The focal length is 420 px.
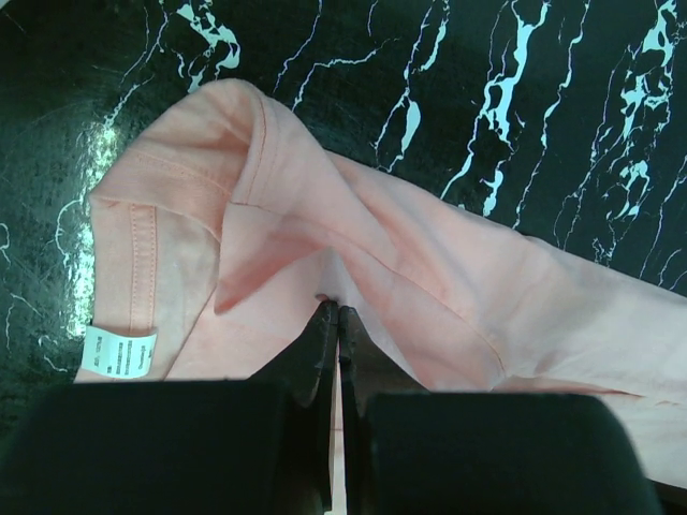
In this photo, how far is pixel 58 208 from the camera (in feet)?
0.62

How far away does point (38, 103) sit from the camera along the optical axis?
0.569 ft

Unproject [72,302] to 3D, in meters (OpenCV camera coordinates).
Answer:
(-0.134, 0.020, 0.204)

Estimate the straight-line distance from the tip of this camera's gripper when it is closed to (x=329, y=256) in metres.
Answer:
0.06

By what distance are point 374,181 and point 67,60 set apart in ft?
0.48

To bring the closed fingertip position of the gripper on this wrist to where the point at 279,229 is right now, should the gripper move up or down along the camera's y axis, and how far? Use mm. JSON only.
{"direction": "up", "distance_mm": 35}

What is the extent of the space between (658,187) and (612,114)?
0.255ft

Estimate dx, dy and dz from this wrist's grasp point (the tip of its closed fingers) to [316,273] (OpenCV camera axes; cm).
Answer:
(-1.2, -1.4, 4.9)

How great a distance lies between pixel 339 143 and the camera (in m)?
0.22

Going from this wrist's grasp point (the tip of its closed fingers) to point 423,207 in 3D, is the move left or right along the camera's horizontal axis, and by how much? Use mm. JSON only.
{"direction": "right", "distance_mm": 46}

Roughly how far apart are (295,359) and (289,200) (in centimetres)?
11.9

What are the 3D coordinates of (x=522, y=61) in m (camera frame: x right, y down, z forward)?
(0.101, -0.114, 0.235)

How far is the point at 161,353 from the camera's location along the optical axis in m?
0.22

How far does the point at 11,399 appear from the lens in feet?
0.69

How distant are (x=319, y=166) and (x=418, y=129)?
0.224ft

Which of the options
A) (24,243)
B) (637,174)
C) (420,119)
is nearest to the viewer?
(24,243)

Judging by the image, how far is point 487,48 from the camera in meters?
0.23

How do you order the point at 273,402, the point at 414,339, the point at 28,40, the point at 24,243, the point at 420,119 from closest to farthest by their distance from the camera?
the point at 273,402
the point at 28,40
the point at 24,243
the point at 420,119
the point at 414,339

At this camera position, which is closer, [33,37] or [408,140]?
[33,37]

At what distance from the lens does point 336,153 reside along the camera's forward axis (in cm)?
22.0

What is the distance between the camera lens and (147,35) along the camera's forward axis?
0.581ft

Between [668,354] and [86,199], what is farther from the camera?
[668,354]

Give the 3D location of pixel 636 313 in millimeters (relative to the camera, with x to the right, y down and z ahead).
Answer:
(226, 41, 322)

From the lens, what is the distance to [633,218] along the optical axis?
30.5 centimetres

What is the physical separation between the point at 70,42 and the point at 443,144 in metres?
0.18
